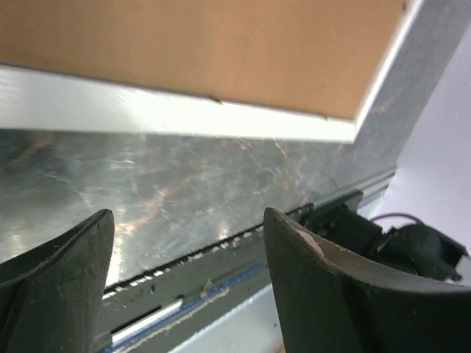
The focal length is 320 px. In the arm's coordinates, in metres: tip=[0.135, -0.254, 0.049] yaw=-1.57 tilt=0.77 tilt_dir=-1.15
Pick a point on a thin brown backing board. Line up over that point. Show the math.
Thin brown backing board: at (286, 54)
Where the gripper would land: (135, 179)
Gap right in the picture ≈ 0.121 m
Gap up in the picture ≈ 0.049 m
Picture right, in the arm's axes = (cos(yaw), sin(yaw)) = (cos(-1.57), sin(-1.57)) = (0.001, -1.000)
Picture up, in the arm's axes = (-sin(yaw), cos(yaw)) = (1.000, 0.001)
Move = gap right × picture right + gap up × picture up = 0.121 × (0.001, -1.000) + 0.049 × (1.000, 0.001) = (0.049, -0.121) m
Goal = tip + move = (0.135, -0.254) + (0.049, -0.121) = (0.184, -0.375) m
Distance to move = √(0.049² + (-0.121)²) = 0.131 m
Already lined up (within 0.02 m)? 0.131 ≥ 0.02, so no
